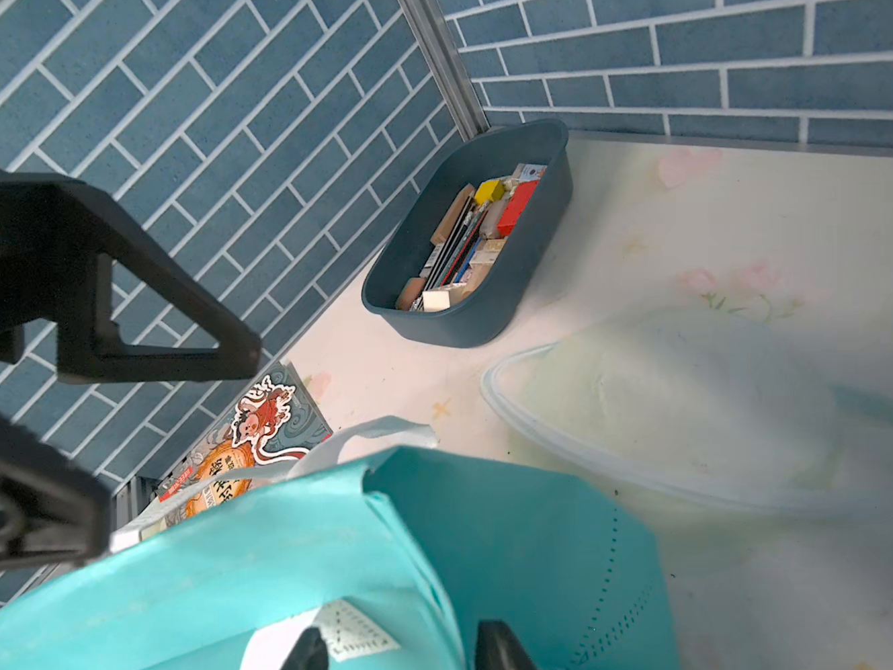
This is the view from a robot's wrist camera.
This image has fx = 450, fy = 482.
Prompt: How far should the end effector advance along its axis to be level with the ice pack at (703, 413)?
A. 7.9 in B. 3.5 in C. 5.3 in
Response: A

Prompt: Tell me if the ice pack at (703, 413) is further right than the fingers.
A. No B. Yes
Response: B

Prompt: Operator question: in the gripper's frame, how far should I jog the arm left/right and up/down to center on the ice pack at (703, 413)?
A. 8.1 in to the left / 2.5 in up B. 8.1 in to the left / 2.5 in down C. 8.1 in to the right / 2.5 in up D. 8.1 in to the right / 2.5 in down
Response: D

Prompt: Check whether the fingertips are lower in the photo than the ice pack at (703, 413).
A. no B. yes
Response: B

